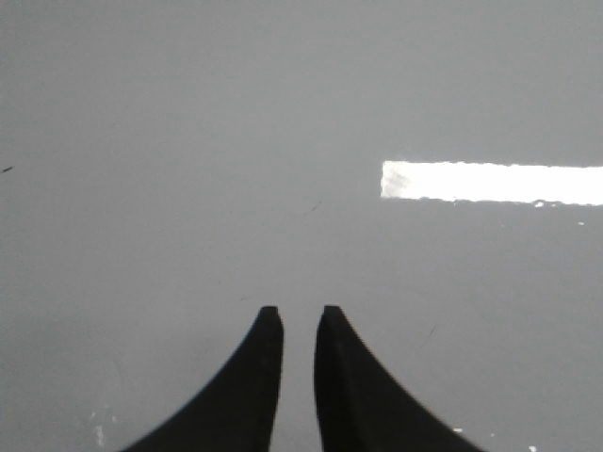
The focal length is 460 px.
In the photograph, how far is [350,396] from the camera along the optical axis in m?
0.076

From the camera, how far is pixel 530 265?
286mm

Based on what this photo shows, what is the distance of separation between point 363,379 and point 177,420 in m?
0.031

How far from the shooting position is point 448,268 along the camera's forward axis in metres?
0.288

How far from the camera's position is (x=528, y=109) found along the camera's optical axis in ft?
1.078

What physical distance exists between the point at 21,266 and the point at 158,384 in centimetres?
12.2

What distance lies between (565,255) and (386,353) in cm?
12.6

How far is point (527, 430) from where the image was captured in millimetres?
251

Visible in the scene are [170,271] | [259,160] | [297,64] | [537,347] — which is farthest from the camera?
[297,64]

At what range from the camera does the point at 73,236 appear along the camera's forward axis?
31.0cm

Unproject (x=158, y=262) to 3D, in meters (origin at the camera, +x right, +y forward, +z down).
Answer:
(-0.092, 0.300, 0.036)

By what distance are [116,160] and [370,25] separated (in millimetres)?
218

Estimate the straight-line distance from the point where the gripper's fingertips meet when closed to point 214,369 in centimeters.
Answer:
17.6

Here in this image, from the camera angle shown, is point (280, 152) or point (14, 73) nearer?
point (280, 152)

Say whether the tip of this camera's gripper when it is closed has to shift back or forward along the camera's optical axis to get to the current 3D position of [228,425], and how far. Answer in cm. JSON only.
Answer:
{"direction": "back", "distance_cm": 4.9}

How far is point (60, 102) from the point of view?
354 millimetres

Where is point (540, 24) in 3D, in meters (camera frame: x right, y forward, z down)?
(0.181, 0.357, -0.139)

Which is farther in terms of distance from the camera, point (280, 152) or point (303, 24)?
point (303, 24)

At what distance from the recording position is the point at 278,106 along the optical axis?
34.2cm

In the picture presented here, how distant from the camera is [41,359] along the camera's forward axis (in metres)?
0.280

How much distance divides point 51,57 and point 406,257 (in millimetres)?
314

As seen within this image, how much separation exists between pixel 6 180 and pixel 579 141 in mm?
396

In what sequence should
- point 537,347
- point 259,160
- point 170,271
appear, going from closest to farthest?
point 537,347 < point 170,271 < point 259,160

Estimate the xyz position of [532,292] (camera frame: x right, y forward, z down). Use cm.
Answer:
(13.8, 27.9, 5.1)

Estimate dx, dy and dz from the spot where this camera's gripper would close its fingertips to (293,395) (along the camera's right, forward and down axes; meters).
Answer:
(-0.004, 0.149, 0.074)

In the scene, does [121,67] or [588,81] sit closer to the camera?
[588,81]

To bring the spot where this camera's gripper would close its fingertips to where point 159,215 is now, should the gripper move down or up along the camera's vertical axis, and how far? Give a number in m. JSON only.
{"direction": "up", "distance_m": 0.028}
